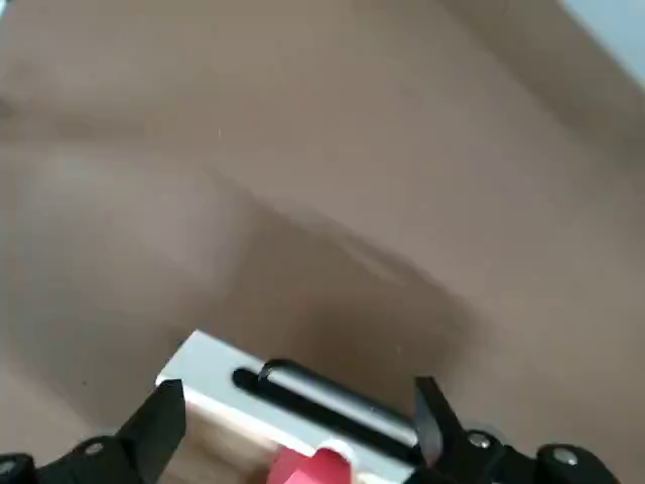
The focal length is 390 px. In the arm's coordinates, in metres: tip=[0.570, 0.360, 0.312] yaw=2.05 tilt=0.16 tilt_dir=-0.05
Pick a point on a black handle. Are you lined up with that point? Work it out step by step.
Black handle: at (324, 395)
Where the gripper would land: (338, 224)
Gap right in the picture ≈ -0.006 m
Gap up in the picture ≈ -0.124 m
Picture right, in the arm's axes = (cos(yaw), sin(yaw)) = (cos(2.05), sin(2.05)) = (-0.461, 0.887)
Picture up, in the arm's axes = (-sin(yaw), cos(yaw)) = (-0.887, -0.461)
Move = gap right × picture right + gap up × picture up = -0.006 × (-0.461, 0.887) + (-0.124) × (-0.887, -0.461) = (0.113, 0.052) m
Goal = tip + move = (0.570, 0.360) + (0.113, 0.052) = (0.683, 0.412) m
Length of the move = √(0.113² + 0.052²) = 0.124 m
Lined up (within 0.02 m)? 0.124 ≥ 0.02, so no
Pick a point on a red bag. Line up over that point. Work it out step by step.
Red bag: at (312, 470)
Where the gripper would land: (338, 224)
Gap right in the picture ≈ -0.012 m
Gap up in the picture ≈ -0.169 m
Picture right, in the arm's axes = (cos(yaw), sin(yaw)) = (cos(2.05), sin(2.05)) = (-0.461, 0.887)
Picture up, in the arm's axes = (-sin(yaw), cos(yaw)) = (-0.887, -0.461)
Move = gap right × picture right + gap up × picture up = -0.012 × (-0.461, 0.887) + (-0.169) × (-0.887, -0.461) = (0.155, 0.067) m
Goal = tip + move = (0.570, 0.360) + (0.155, 0.067) = (0.725, 0.427) m
Length of the move = √(0.155² + 0.067²) = 0.169 m
Lined up to begin with (within 0.02 m)? 0.169 ≥ 0.02, so no
